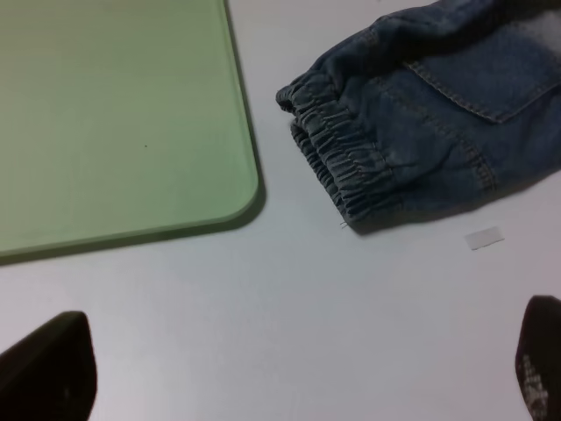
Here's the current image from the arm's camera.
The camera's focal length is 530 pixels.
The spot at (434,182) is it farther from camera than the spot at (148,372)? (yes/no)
yes
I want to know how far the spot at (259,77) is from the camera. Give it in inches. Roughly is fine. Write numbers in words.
nineteen inches
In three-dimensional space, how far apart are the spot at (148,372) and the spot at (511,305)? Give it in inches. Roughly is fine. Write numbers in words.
ten inches
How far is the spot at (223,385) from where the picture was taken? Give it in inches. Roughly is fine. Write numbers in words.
fourteen inches
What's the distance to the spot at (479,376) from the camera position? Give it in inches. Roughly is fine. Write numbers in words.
fourteen inches
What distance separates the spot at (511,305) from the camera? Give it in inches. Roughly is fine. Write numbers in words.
fifteen inches
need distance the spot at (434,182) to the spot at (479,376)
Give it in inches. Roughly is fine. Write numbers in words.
six inches
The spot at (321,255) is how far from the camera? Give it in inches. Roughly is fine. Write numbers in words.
sixteen inches
